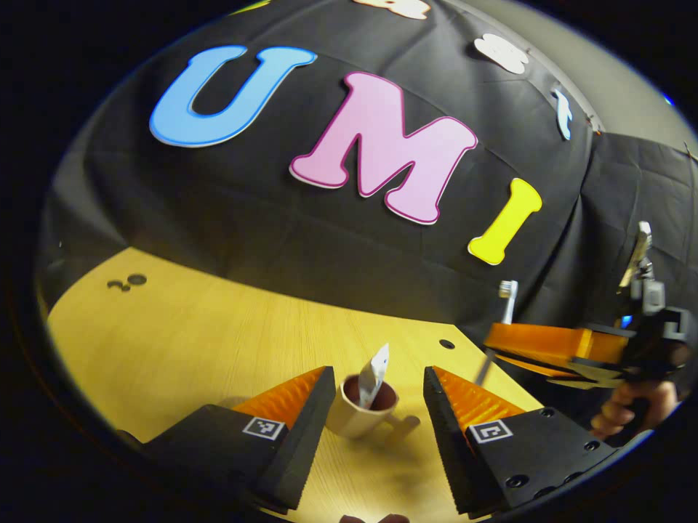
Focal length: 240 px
Operator: What's the straight distance from the toothpaste near (376, 374) over to the cup near (358, 410)?
a) 9.4 centimetres
b) 5.8 centimetres
Robot: b)
Operator: Checking: how far is the surface at (229, 293) from the desktop near (210, 341)?
a) 39.5 centimetres
b) 81.9 centimetres
c) 9.2 centimetres
d) 19.1 centimetres
Robot: d)
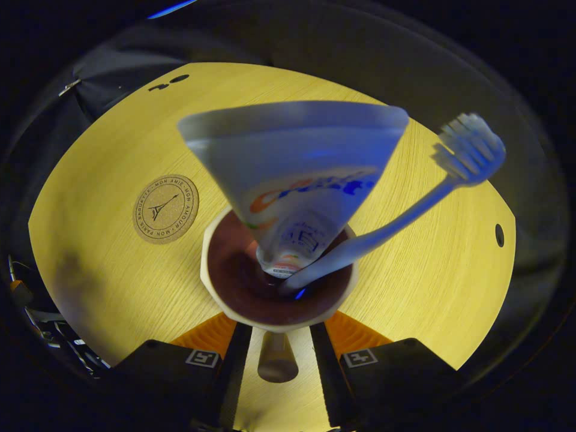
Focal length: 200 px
Operator: What's the straight distance from the round cork coaster near (166, 209) over to the surface at (387, 331)?
a) 61.0 centimetres
b) 29.8 centimetres
c) 124.6 centimetres
d) 14.6 centimetres
Robot: b)
Operator: Checking: how far is the surface at (204, 92) from the surface at (303, 332)?
a) 46.0 centimetres
b) 77.7 centimetres
Robot: a)
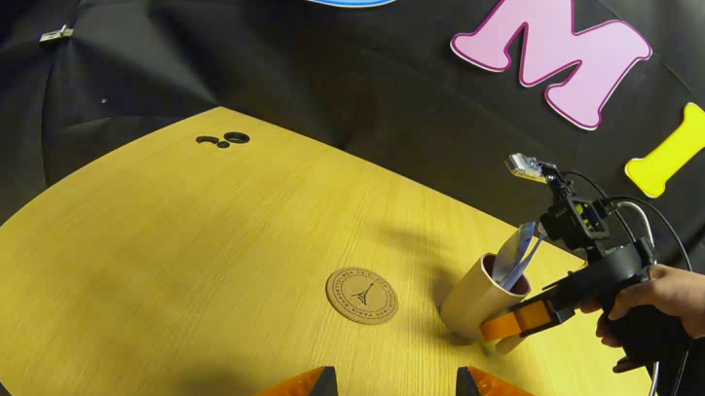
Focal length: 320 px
Operator: What's the straight distance from the cup near (477, 298) over to the coaster near (361, 295)?
a) 2.1 centimetres
b) 7.2 centimetres
c) 13.5 centimetres
d) 3.9 centimetres
Robot: c)
Operator: Checking: how far is the surface at (615, 302) from the surface at (472, 314)?
a) 23.8 centimetres
b) 47.2 centimetres
c) 33.5 centimetres
d) 16.8 centimetres
Robot: d)
